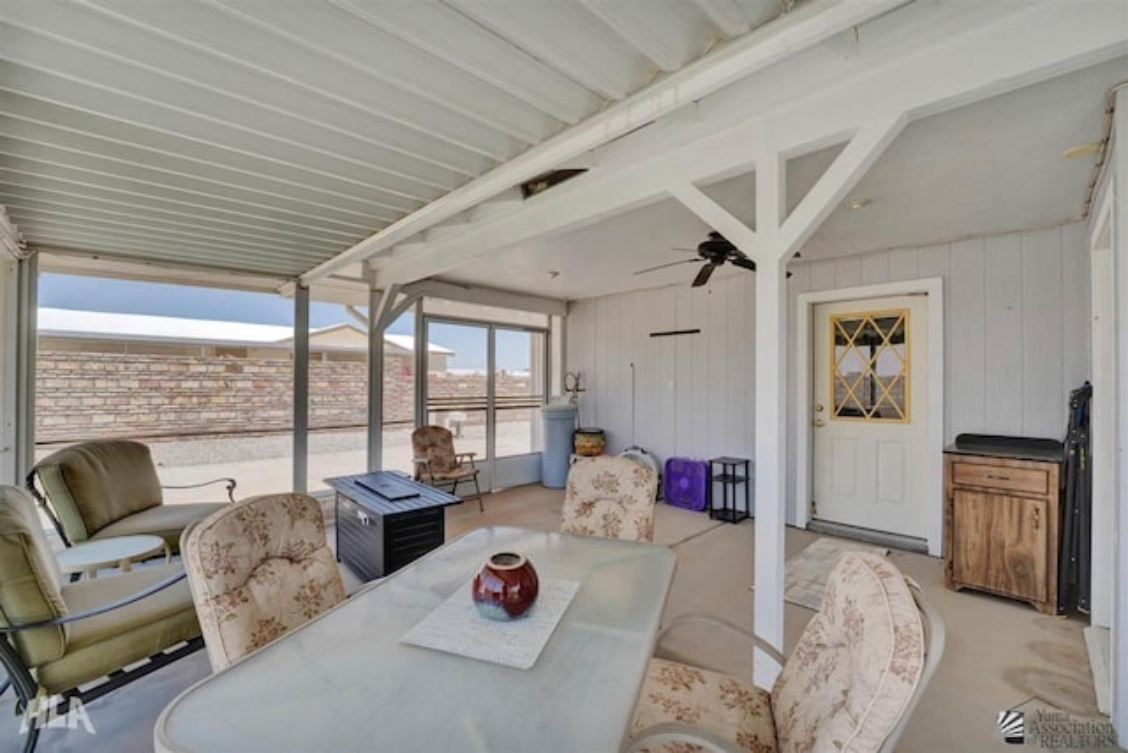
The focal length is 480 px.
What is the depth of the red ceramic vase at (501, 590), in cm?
131.1
